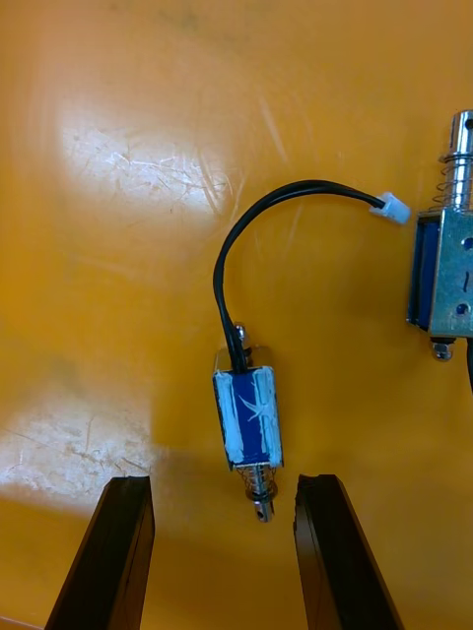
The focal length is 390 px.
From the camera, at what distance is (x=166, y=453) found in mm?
118

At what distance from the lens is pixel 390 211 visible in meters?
0.10

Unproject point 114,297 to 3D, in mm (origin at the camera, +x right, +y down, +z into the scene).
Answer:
(-31, -2, 109)

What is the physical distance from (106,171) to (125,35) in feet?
0.11

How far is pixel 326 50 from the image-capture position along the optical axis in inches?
3.65

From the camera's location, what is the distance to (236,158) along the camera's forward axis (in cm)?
9.9

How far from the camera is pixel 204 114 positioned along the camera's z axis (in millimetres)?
97

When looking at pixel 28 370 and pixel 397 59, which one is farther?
pixel 28 370

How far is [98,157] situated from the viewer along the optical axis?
0.10 m

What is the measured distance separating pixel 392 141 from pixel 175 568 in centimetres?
14.4

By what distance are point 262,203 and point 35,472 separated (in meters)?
0.11

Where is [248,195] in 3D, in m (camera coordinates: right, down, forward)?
(0.006, -0.029, 0.101)

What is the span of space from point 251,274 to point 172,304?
0.077 feet

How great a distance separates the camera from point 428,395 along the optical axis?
109 mm

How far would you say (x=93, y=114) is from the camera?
0.10 meters

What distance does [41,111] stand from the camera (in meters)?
0.10

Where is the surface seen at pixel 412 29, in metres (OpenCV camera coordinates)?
(0.044, -0.066, 0.091)

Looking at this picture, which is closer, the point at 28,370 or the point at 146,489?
the point at 146,489

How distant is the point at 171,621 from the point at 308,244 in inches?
5.30
